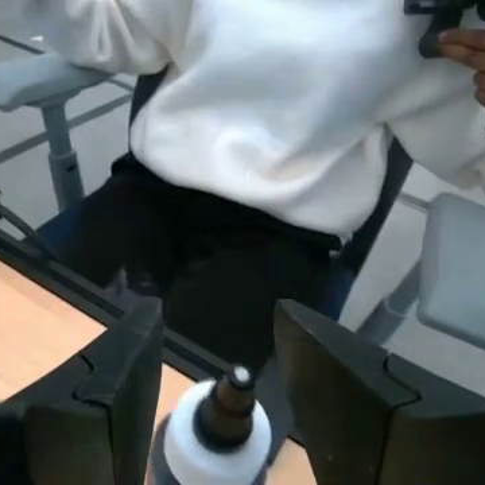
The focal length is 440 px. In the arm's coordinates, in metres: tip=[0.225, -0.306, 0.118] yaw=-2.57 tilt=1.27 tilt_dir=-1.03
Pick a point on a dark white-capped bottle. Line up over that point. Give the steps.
Dark white-capped bottle: pixel (212, 437)
Spot straight below the gripper: (206, 387)
Error right in the picture ≈ 0.000 m
Error up in the picture ≈ -0.014 m
Picture right, in the arm's axes = (cos(yaw), sin(yaw)) = (cos(-2.57), sin(-2.57)) = (-0.841, -0.541)
Picture up, in the arm's axes = (-sin(yaw), cos(yaw)) = (0.541, -0.841)
Move = error right × picture right + error up × picture up = 0.000 × (-0.841, -0.541) + (-0.014) × (0.541, -0.841) = (-0.008, 0.012) m
Target = tip + move = (0.225, -0.306) + (-0.008, 0.012) = (0.217, -0.294) m
Distance to move = √((-0.008)² + 0.012²) = 0.014 m
Lined up already (within 0.02 m)? 0.014 < 0.02, so yes
